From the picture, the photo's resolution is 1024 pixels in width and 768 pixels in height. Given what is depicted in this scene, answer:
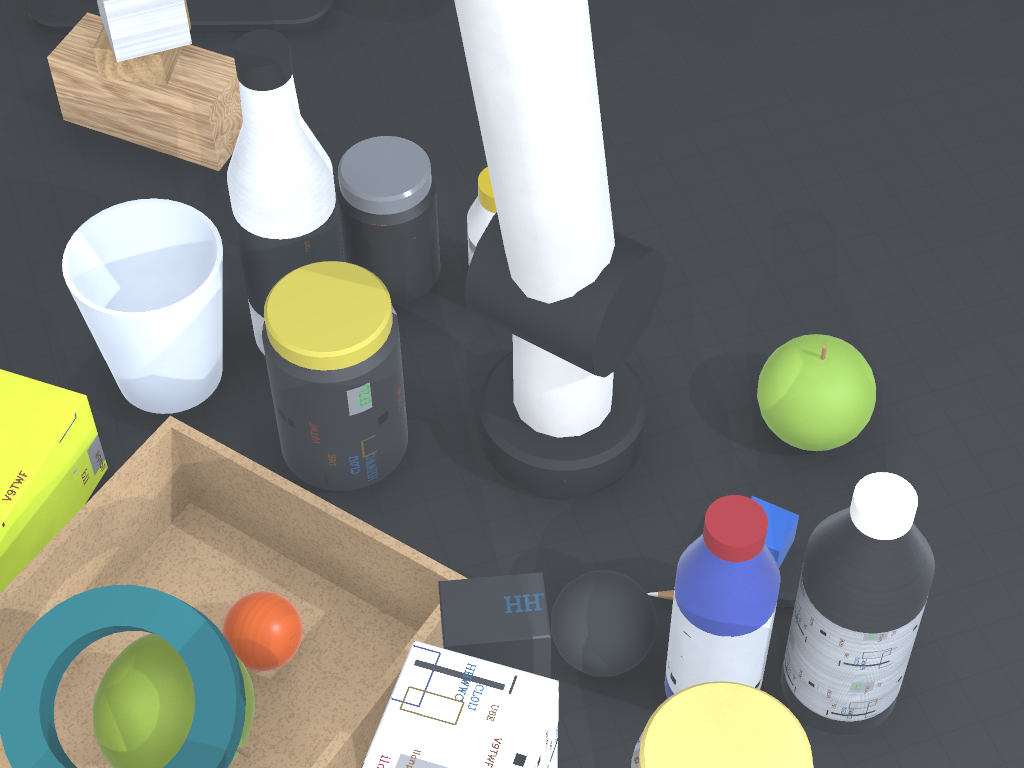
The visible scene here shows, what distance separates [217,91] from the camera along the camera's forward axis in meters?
1.238

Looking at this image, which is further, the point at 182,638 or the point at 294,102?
the point at 294,102

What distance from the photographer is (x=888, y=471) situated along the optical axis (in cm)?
111.1

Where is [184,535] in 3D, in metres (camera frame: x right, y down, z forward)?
(-0.187, 0.087, 1.084)

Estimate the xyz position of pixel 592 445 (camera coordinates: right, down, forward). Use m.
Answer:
(0.046, 0.035, 1.081)

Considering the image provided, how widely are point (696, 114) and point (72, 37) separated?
0.426m

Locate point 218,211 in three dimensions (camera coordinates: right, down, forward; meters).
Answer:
(-0.193, -0.114, 1.248)

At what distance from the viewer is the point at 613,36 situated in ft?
4.438

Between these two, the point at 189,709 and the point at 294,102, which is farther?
the point at 294,102

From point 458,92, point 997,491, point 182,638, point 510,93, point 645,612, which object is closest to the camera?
point 510,93

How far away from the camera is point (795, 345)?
3.595 ft

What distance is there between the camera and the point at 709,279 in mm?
1207

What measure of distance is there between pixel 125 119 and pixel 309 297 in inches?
12.31

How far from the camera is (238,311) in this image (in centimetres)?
119.3

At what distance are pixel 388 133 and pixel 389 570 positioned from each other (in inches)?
15.41

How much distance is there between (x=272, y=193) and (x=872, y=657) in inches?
16.13

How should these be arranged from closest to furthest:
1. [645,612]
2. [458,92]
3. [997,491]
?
[645,612]
[997,491]
[458,92]

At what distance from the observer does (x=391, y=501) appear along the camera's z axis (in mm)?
1101

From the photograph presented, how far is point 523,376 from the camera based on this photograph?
1060 mm

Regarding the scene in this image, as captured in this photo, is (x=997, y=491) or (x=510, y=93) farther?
(x=997, y=491)

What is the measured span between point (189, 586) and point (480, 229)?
0.889 ft

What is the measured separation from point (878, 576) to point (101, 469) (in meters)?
0.466

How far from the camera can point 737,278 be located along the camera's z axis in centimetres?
120.7
